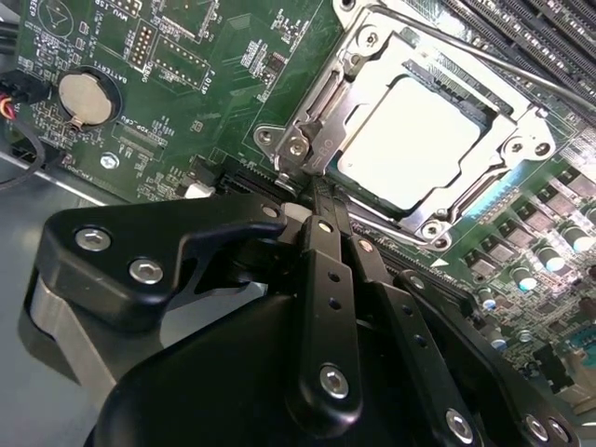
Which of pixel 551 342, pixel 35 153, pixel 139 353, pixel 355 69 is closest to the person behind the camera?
pixel 139 353

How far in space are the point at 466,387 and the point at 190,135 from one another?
0.130 m

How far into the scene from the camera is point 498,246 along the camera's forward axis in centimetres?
16.3

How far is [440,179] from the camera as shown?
14.7cm

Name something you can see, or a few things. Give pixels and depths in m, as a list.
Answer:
- cpu cover (377, 70): 0.126 m
- thin lever rod (484, 58): 0.126 m
- coin battery (85, 98): 0.139 m
- green motherboard (215, 84): 0.139 m

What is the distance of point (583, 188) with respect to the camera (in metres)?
0.146

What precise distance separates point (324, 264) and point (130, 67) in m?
0.107

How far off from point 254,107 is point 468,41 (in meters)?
0.079

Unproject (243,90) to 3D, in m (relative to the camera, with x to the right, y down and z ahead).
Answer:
(-0.020, -0.050, 0.140)

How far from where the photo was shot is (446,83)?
13.0 cm

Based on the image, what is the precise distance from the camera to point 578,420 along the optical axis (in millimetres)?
189

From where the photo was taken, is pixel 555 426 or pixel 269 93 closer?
pixel 555 426

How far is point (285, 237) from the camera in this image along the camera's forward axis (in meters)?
0.112

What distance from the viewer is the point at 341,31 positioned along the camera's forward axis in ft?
0.413

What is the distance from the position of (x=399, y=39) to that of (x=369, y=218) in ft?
0.238

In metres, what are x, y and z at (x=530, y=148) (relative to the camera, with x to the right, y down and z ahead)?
(0.090, -0.028, 0.141)

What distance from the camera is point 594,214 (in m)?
0.156

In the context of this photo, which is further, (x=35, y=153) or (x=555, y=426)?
(x=35, y=153)
